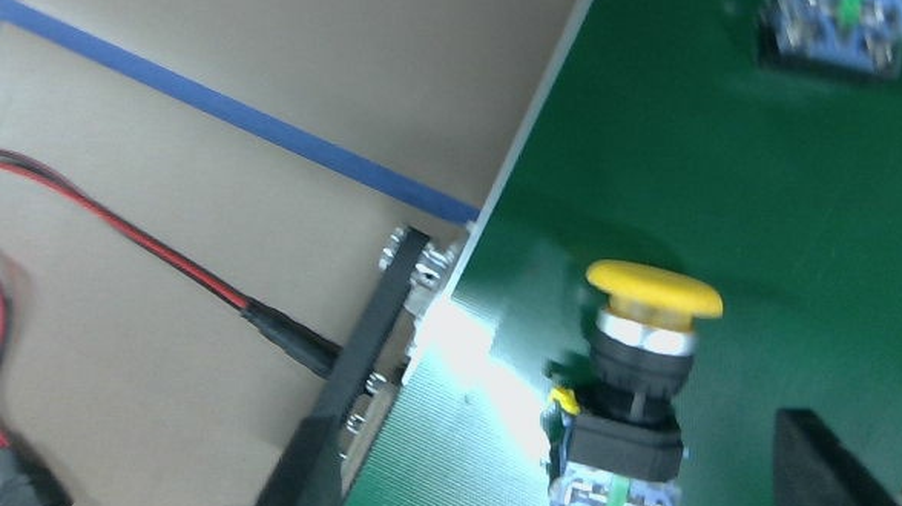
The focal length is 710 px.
(1) If the end effector wanted to touch the yellow-capped button at (660, 298), how should it shift along each of its own axes?
Solution: right: 3.5 cm, up: 1.6 cm and forward: 4.8 cm
